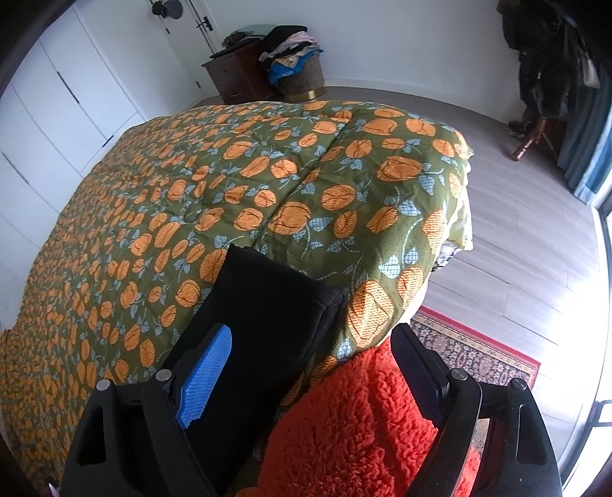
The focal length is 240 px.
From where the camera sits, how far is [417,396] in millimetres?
73

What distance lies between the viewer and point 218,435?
0.150 meters

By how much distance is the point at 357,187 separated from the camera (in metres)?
0.236

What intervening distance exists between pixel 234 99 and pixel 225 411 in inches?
78.09

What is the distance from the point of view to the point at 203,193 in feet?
1.140

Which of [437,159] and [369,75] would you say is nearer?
[437,159]

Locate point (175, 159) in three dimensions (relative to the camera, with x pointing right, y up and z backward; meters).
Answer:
(-0.301, 0.231, -0.430)

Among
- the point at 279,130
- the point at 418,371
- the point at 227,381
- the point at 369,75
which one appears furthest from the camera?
the point at 369,75

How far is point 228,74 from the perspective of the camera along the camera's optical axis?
1.224m

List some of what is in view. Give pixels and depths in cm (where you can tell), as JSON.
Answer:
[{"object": "dresser", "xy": [233, 77], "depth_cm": 123.7}, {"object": "fuzzy red-orange cloth", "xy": [355, 427]}, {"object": "patterned rug", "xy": [477, 351], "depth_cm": 49.7}, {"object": "black pants", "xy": [267, 317], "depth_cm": 18.6}, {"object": "laundry basket", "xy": [301, 77], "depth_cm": 123.3}]

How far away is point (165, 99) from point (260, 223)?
2.804 metres

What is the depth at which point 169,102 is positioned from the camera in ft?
6.067

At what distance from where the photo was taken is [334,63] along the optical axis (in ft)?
4.119

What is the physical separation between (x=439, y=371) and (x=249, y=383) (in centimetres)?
14.8

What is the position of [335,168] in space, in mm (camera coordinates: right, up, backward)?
(30, 112, -263)

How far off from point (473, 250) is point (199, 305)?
0.773 metres

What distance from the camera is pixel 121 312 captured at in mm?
280

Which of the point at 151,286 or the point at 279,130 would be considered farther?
the point at 279,130
